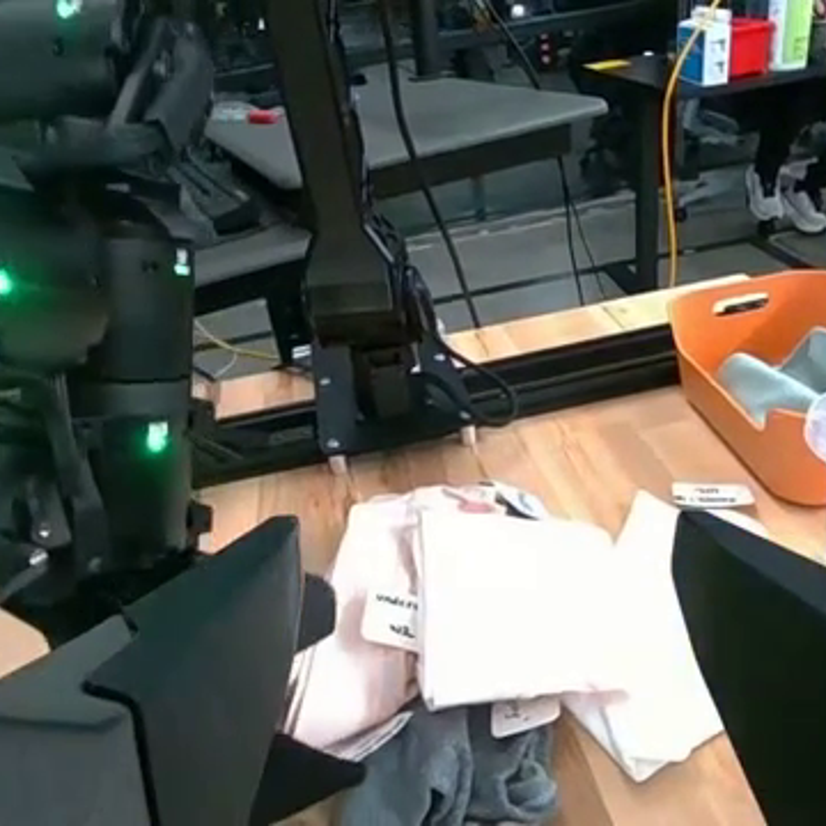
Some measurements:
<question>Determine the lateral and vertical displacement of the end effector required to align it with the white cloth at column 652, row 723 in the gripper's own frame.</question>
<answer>Right 96mm, then down 211mm</answer>
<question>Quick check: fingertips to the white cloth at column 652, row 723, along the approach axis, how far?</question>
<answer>187mm</answer>
